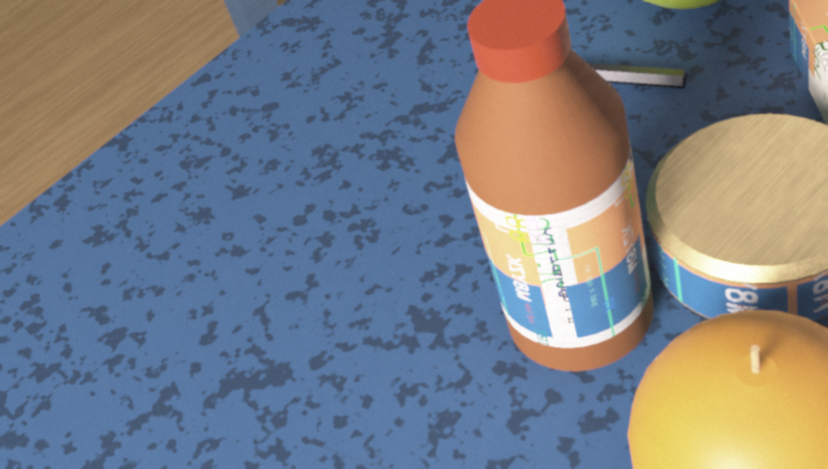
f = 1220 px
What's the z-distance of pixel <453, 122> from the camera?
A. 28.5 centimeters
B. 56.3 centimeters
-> B. 56.3 centimeters
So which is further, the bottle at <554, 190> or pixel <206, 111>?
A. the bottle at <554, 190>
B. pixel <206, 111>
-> B. pixel <206, 111>
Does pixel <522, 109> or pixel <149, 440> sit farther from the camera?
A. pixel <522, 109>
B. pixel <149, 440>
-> B. pixel <149, 440>
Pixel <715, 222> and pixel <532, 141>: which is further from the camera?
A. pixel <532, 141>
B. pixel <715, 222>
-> B. pixel <715, 222>
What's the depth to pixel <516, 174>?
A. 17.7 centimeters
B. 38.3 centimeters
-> B. 38.3 centimeters
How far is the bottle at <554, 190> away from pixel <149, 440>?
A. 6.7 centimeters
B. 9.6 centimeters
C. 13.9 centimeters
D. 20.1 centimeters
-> D. 20.1 centimeters
